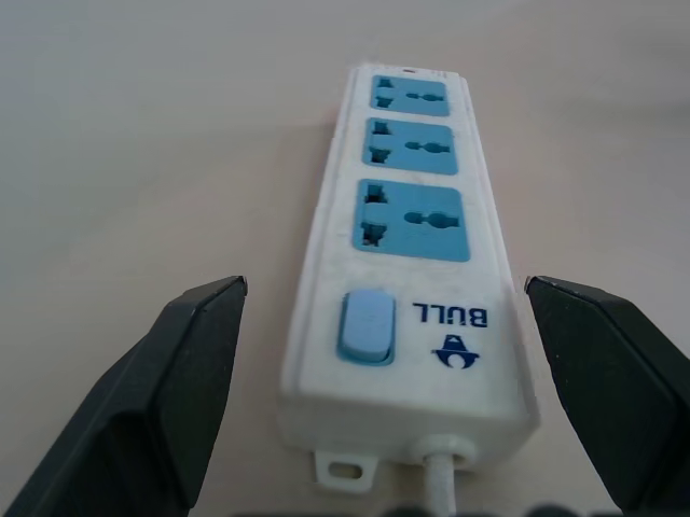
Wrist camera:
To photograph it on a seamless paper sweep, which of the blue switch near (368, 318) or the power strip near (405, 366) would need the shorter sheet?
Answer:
the blue switch
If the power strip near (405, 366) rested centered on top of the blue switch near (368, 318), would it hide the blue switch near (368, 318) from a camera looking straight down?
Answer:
yes
